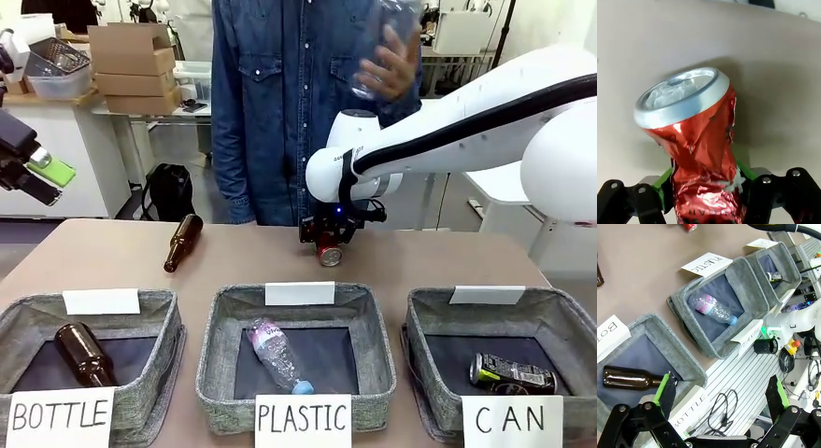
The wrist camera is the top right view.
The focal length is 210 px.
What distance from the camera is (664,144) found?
10.1cm

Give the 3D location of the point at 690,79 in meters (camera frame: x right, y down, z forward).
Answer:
(-0.010, -0.018, 0.115)

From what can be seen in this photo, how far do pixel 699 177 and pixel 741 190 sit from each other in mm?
25

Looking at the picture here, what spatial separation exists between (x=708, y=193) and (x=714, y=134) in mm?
31

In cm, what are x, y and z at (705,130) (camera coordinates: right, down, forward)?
(-0.1, 0.8, 9.8)

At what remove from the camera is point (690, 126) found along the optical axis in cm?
9.7

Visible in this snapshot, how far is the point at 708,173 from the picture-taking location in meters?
0.10

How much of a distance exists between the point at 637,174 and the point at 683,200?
0.232ft

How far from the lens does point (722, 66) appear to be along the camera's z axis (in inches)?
4.90

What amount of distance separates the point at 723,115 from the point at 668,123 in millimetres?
26

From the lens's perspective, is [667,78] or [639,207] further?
[667,78]

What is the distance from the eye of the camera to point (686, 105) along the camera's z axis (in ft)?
0.31

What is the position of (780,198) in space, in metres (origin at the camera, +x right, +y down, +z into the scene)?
(0.041, 0.048, 0.109)

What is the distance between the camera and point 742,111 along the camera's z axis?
0.13 m

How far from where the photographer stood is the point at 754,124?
0.437ft

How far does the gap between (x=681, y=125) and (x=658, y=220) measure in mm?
45

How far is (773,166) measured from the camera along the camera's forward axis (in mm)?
140

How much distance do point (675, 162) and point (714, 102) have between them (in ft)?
0.12

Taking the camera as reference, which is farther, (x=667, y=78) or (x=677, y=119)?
(x=667, y=78)

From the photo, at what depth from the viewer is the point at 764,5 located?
10.9 centimetres
